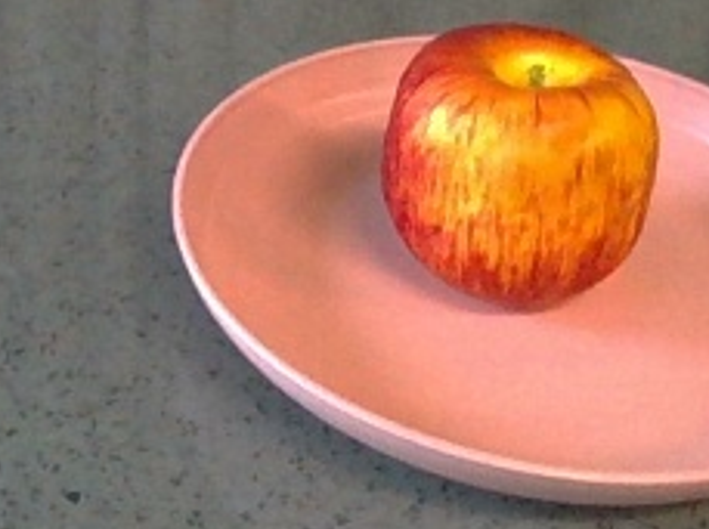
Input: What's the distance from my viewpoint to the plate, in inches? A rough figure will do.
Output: 12
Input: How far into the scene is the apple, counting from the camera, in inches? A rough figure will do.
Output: 12
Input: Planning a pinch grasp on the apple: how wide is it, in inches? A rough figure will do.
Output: 3
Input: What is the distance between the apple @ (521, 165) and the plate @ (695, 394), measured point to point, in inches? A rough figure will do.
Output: 3
